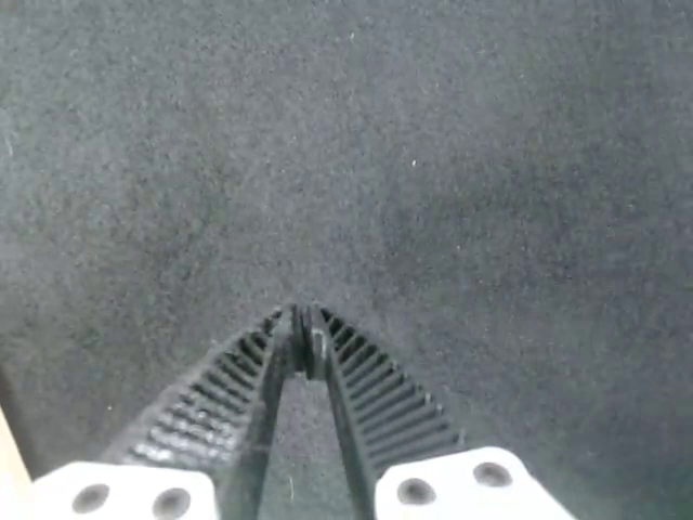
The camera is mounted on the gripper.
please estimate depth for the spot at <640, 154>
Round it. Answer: It's roughly 16 centimetres from the lens.
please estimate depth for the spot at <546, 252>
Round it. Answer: It's roughly 16 centimetres from the lens.
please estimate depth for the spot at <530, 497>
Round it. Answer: It's roughly 7 centimetres from the lens.
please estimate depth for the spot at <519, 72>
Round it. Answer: It's roughly 16 centimetres from the lens.
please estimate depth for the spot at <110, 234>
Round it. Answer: It's roughly 17 centimetres from the lens.
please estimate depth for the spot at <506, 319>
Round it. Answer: It's roughly 16 centimetres from the lens.
